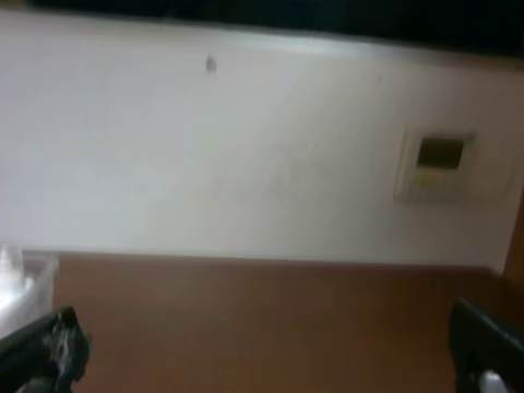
What advance is still needed to bring the fingertips level with the white squeeze bottle, in metres? Digits only. Answer: 0.19
Does the white squeeze bottle lie left or right of the jaws? Answer: left
